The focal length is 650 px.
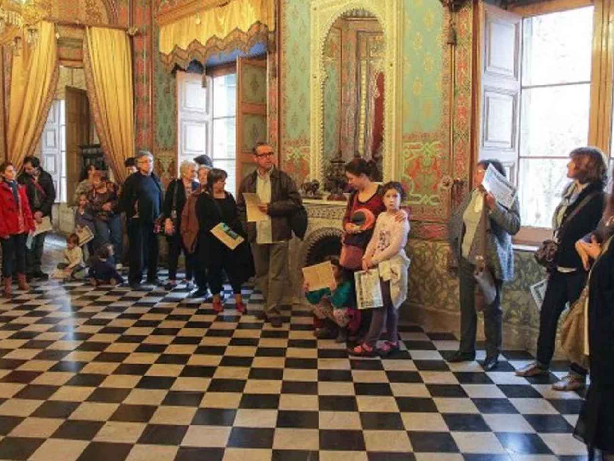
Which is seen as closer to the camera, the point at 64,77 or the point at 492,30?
the point at 492,30

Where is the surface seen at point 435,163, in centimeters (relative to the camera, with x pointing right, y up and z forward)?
(116, 61, 596)

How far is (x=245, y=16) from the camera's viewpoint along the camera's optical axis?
25.6 ft

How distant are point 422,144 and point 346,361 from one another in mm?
2207

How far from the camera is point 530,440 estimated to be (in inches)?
143

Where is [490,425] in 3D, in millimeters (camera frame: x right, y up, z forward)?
(1061, -1127, 3831)

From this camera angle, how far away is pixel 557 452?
3.48 m

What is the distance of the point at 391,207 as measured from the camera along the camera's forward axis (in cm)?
502

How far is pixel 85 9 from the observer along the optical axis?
908 cm

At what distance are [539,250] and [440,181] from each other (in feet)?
5.08

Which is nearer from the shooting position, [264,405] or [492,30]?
[264,405]

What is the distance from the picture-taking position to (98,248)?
26.3 feet

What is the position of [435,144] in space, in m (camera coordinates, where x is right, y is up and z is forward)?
(1.16, 0.78, 5.95)

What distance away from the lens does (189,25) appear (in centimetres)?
872

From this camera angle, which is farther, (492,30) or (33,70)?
(33,70)

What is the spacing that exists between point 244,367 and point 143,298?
273cm

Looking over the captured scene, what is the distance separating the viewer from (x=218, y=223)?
6.34 m

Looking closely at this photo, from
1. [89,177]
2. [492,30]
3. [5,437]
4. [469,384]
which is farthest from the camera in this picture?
[89,177]

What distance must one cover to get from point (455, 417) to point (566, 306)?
5.17 feet

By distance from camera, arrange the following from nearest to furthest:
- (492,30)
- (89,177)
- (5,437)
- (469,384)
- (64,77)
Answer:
1. (5,437)
2. (469,384)
3. (492,30)
4. (89,177)
5. (64,77)

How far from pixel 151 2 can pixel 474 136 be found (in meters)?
5.84

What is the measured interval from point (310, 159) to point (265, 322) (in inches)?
78.9

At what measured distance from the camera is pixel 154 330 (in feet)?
19.4
